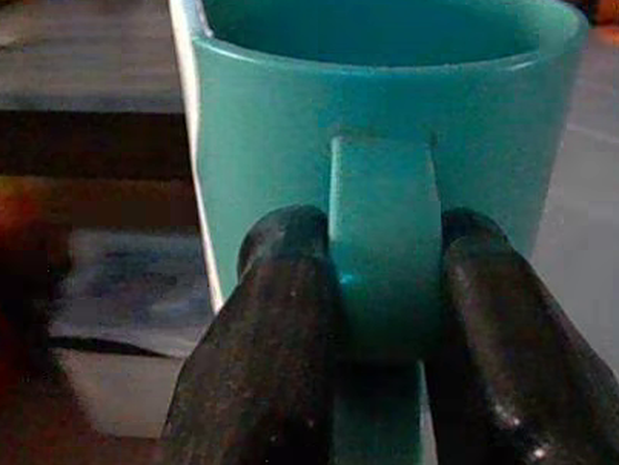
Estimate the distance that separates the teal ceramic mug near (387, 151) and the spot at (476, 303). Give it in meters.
About 0.028 meters.
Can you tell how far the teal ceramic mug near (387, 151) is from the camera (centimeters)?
About 8.8 centimeters.
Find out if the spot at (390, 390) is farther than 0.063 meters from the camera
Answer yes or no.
Yes.
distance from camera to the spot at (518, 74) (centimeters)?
About 9.6 centimeters.
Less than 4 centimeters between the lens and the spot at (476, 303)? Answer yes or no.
No.
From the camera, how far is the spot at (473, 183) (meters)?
About 0.104 meters.
